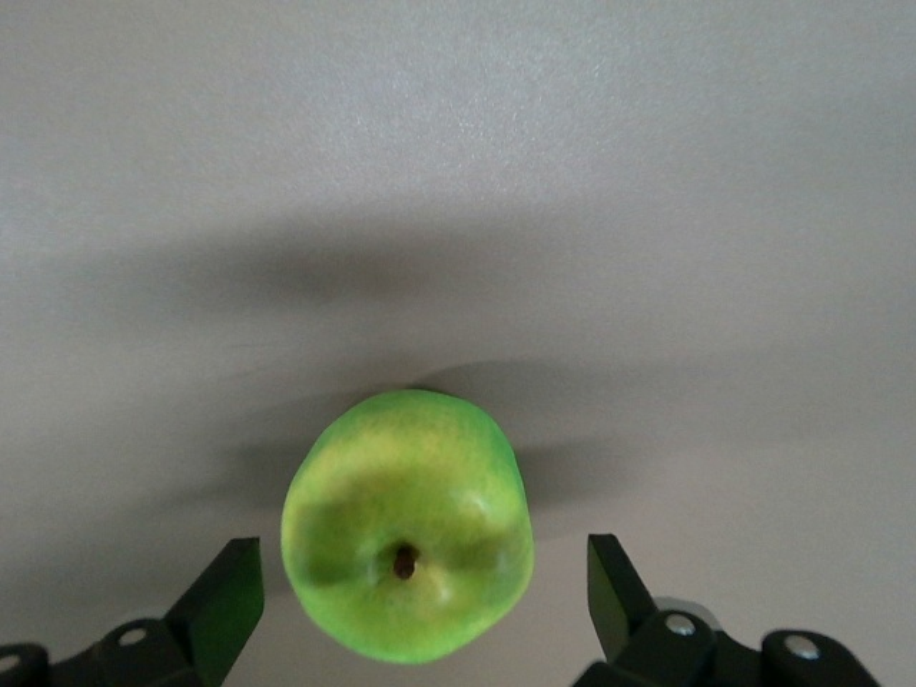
How far off is the apple @ <408, 543> from the hand's fingertips?
Answer:
Approximately 6 mm
